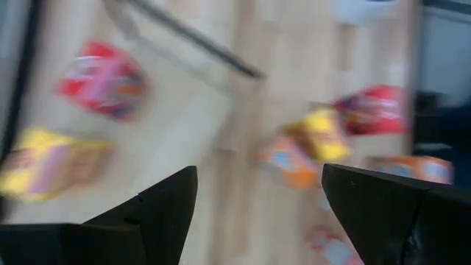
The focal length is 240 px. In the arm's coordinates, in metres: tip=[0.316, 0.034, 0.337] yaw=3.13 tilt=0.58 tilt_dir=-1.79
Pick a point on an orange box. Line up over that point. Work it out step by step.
Orange box: at (291, 165)
Where the gripper would land: (219, 185)
Gap right in the picture ≈ 0.094 m
Gap up in the picture ≈ 0.024 m
Picture right, in the arm's axes = (cos(yaw), sin(yaw)) = (cos(3.13), sin(3.13)) = (-1.000, 0.012)
Picture up, in the arm's axes = (-sin(yaw), cos(yaw)) = (-0.012, -1.000)
Move = gap right × picture right + gap up × picture up = 0.094 × (-1.000, 0.012) + 0.024 × (-0.012, -1.000) = (-0.094, -0.023) m
New position = tip + move = (0.316, 0.034) + (-0.094, -0.023) = (0.222, 0.011) m
Length of the move = √((-0.094)² + (-0.023)²) = 0.097 m
Lined up to begin with (within 0.02 m)? 0.097 ≥ 0.02, so no
